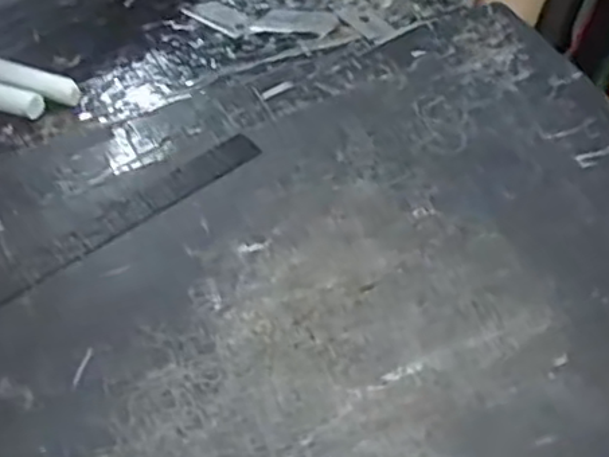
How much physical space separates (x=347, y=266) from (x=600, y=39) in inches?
61.25

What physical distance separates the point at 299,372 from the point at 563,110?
17.4 cm

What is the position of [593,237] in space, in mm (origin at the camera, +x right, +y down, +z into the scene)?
(108, 3, 312)

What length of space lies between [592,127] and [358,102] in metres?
0.10

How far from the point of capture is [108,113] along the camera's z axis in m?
0.38

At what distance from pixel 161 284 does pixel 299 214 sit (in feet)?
0.20

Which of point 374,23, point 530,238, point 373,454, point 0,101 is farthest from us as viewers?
point 374,23

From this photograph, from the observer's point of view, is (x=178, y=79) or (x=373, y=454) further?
(x=178, y=79)

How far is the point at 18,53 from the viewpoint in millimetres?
395

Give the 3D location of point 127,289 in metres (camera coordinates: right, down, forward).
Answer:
(-0.063, 0.022, 0.290)

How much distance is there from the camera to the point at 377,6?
16.97 inches

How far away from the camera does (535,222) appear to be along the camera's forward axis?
31.5 centimetres

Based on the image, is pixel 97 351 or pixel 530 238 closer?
pixel 97 351

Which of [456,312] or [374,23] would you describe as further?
[374,23]

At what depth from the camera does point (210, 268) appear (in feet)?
0.97

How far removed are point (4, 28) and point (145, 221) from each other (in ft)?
0.50

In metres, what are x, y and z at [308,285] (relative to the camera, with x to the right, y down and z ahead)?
(0.001, 0.020, 0.293)

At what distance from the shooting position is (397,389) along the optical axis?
0.27m

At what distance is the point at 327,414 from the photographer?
261 mm

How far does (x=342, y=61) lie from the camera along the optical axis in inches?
14.75

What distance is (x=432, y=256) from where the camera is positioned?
11.98 inches

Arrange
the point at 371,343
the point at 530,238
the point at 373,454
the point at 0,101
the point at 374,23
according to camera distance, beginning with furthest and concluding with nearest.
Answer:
the point at 374,23 > the point at 0,101 > the point at 530,238 > the point at 371,343 > the point at 373,454
